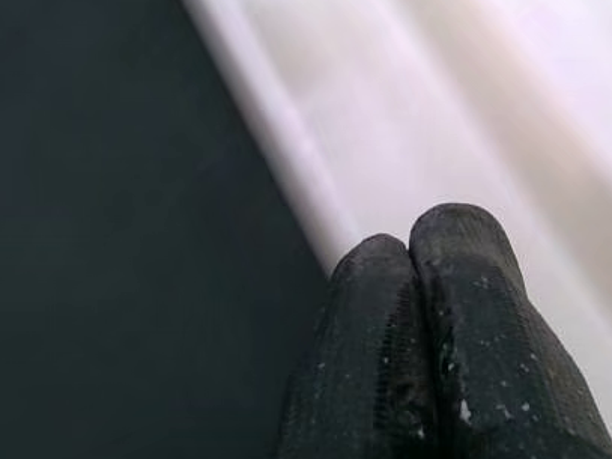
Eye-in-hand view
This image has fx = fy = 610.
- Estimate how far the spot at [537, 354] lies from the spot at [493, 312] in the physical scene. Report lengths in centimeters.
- Roughly 0.6 centimeters in a straight line.
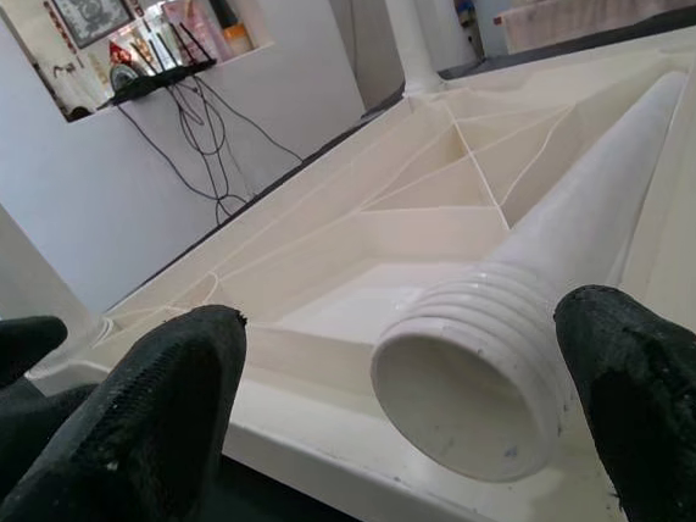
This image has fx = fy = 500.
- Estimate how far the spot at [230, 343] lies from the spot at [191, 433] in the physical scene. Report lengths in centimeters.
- Roughly 2.0 centimeters in a straight line.
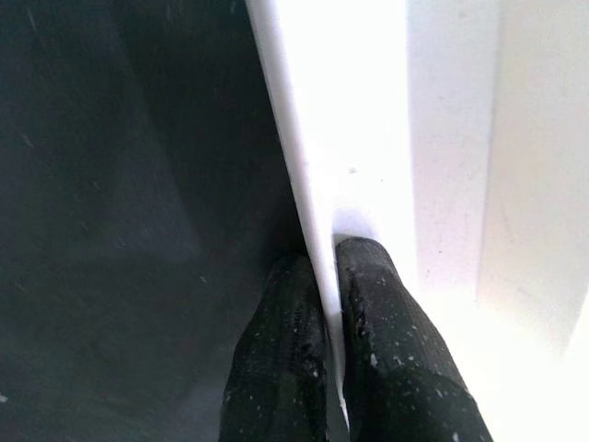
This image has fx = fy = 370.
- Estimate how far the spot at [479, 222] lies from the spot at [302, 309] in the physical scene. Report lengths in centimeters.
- Roughly 7.7 centimeters in a straight line.
